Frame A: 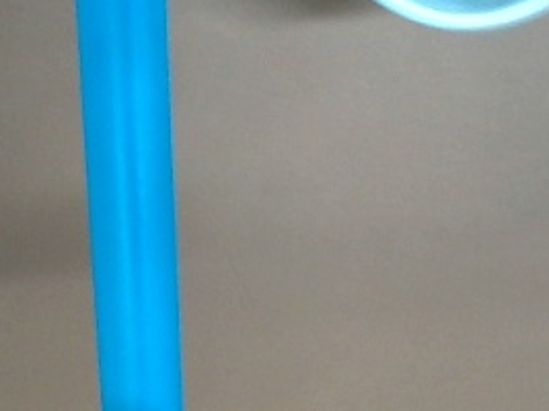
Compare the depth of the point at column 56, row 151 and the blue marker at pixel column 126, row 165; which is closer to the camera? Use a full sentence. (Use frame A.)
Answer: Of the point at column 56, row 151 and the blue marker at pixel column 126, row 165, the lower depth value goes to the blue marker at pixel column 126, row 165.
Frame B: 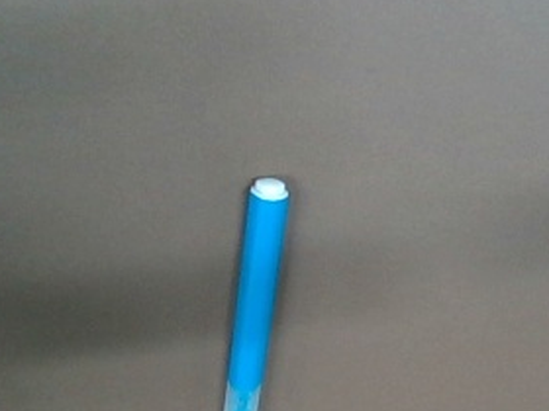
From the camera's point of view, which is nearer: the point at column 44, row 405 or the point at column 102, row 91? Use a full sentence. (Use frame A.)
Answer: Weighing the point at column 44, row 405 against the point at column 102, row 91 for camera distance, the nearer is the point at column 102, row 91.
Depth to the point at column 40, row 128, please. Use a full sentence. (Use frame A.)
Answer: The point at column 40, row 128 lies at roughly 334 mm from the camera.
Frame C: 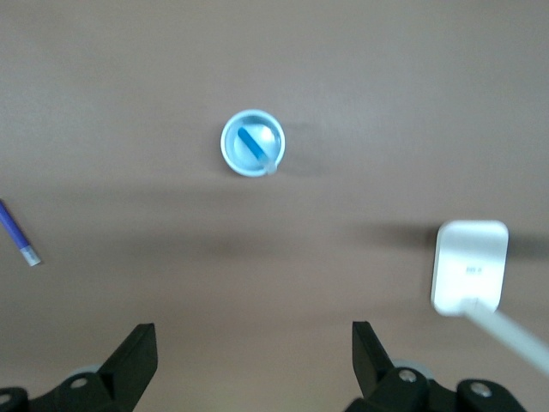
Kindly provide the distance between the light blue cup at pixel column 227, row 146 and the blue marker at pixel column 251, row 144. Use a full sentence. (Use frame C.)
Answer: The light blue cup at pixel column 227, row 146 and the blue marker at pixel column 251, row 144 are 41 mm apart.
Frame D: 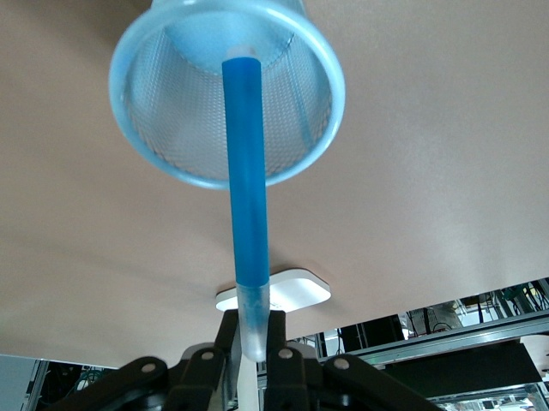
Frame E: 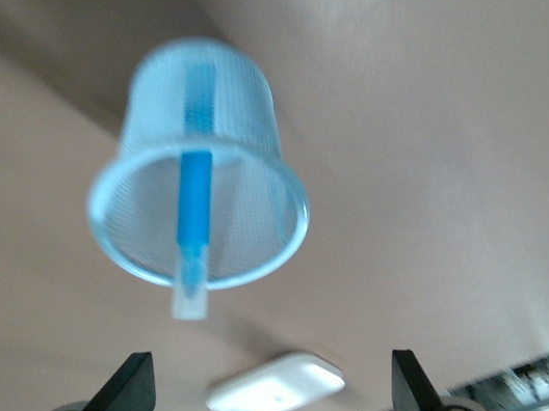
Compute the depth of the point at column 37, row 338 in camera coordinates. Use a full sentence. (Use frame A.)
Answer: The image puts the point at column 37, row 338 at a depth of 374 mm.
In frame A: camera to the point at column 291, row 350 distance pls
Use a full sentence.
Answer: The depth at the point at column 291, row 350 is 390 mm.
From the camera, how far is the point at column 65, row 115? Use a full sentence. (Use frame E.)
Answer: Seen from the camera, the point at column 65, row 115 lies at a depth of 232 mm.
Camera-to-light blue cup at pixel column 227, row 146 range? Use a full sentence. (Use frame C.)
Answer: The camera is separated from the light blue cup at pixel column 227, row 146 by 495 mm.
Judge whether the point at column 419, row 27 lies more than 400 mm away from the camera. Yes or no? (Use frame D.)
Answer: no
